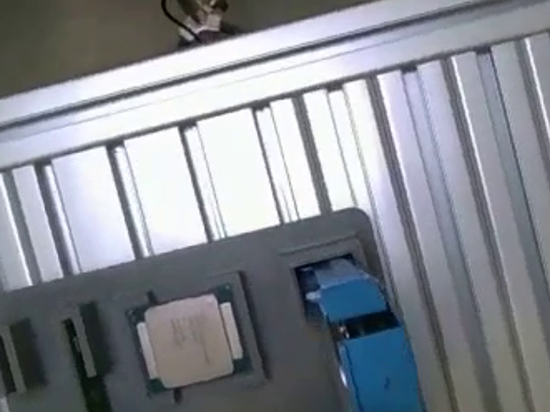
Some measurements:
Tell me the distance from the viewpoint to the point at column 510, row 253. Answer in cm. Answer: ~33.7 cm
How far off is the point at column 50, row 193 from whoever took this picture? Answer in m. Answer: ~0.351 m
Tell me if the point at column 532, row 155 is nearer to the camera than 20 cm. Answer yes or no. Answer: No
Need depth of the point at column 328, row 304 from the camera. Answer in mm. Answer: ~181 mm
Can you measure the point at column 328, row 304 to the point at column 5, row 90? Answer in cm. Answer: ~114.8 cm
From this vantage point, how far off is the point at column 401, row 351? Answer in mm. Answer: ~180 mm
